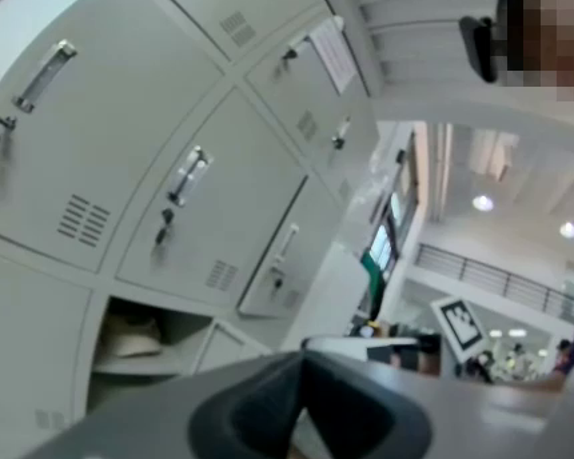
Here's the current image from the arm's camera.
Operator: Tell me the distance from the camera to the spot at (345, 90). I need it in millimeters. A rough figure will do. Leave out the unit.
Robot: 595
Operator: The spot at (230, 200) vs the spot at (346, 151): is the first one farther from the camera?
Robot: No.
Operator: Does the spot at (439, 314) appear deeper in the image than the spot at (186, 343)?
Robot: No.
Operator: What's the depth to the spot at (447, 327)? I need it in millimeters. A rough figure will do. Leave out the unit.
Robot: 138
